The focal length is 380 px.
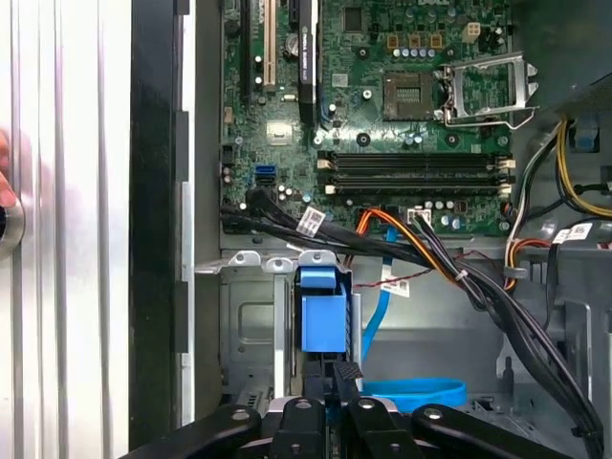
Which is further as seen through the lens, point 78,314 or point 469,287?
point 78,314

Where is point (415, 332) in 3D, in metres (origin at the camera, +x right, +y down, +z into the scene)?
(0.100, 0.088, 0.339)

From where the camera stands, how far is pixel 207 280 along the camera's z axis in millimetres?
290

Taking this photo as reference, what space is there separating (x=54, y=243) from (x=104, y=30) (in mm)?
202

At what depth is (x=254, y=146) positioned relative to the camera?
32.5cm

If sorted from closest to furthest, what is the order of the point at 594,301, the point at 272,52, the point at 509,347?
the point at 594,301 < the point at 509,347 < the point at 272,52

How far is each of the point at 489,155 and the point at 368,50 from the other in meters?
0.137

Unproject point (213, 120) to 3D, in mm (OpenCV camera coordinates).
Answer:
(-72, -91, 302)

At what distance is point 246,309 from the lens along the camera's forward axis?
0.337 meters

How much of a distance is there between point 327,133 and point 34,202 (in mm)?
275

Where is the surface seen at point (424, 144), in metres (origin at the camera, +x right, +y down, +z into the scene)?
(0.103, -0.076, 0.325)

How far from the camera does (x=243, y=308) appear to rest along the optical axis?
337mm

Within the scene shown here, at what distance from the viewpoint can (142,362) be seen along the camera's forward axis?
16.4 cm

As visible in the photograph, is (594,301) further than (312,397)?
Yes

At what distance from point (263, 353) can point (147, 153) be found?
8.83 inches

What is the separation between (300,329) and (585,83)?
0.805ft

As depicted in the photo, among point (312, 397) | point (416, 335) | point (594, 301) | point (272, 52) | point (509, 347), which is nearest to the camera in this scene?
point (312, 397)

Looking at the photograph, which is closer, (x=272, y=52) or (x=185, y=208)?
(x=185, y=208)

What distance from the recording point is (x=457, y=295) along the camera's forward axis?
1.114 feet

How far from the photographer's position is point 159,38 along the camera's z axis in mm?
166

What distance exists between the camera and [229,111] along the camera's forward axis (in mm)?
322

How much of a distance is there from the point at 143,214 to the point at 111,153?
221mm

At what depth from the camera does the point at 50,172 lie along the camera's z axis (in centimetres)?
34.7
